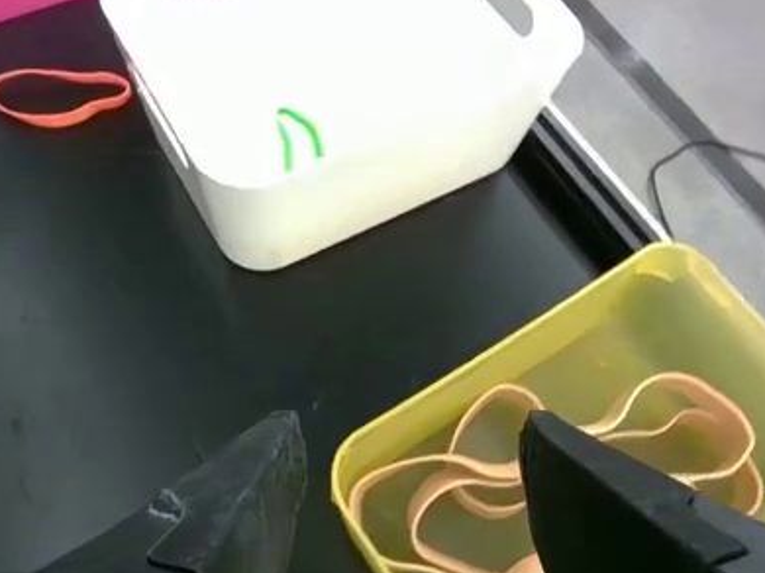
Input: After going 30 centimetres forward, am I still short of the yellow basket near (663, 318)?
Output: No.
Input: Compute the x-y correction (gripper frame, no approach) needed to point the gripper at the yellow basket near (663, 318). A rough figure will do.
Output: 13 centimetres to the right, 4 centimetres down.
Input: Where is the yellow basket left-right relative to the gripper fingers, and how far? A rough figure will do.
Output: 13 centimetres to the right.
